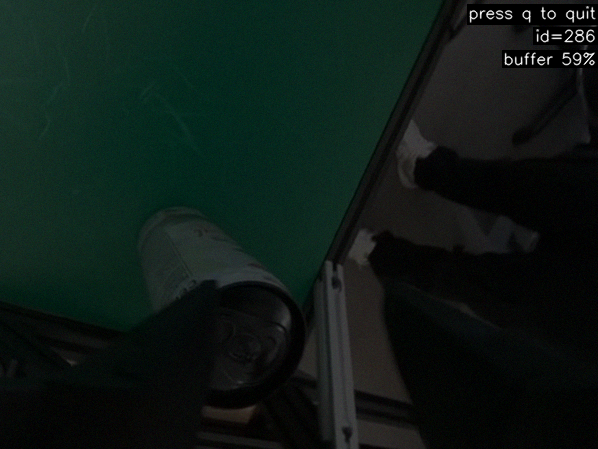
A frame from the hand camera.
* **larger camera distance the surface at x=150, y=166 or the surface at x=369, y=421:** The surface at x=369, y=421
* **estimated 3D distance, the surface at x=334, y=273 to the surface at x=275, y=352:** 18 cm
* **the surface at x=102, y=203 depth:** 25 cm
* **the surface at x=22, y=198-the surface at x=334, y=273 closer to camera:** The surface at x=22, y=198
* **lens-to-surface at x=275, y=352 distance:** 16 cm
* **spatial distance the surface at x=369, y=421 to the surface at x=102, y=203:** 33 cm
